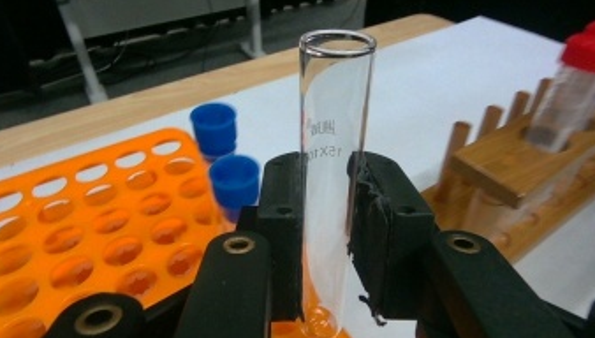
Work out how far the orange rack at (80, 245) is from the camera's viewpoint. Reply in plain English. That's 7.0 inches.
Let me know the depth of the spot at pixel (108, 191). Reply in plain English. That's 8.2 inches.
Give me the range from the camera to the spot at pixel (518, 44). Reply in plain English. About 19.2 inches.
